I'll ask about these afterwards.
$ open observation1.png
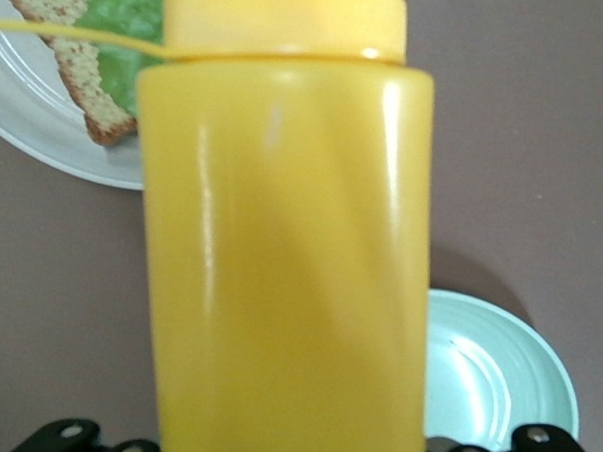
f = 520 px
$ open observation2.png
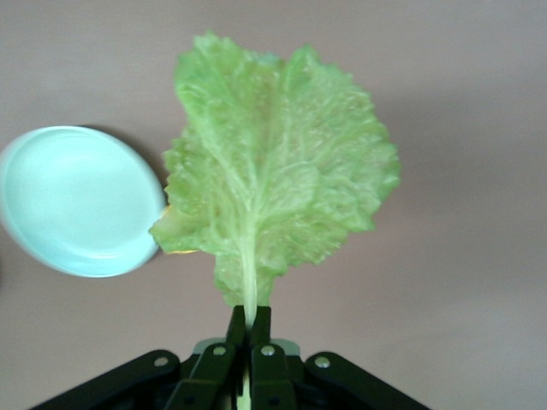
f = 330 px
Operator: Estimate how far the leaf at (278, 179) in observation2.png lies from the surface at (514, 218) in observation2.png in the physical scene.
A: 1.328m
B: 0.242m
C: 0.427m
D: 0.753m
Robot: C
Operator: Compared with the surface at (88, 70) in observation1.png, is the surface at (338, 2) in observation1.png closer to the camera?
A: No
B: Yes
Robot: B
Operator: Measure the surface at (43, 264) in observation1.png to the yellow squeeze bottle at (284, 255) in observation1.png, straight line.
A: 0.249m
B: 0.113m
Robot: A
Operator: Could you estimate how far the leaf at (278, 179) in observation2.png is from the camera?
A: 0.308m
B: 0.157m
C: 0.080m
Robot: B
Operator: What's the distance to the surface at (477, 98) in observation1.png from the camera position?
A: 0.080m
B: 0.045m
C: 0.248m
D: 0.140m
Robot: C
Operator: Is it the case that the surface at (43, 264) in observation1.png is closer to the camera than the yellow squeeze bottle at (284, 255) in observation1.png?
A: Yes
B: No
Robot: B
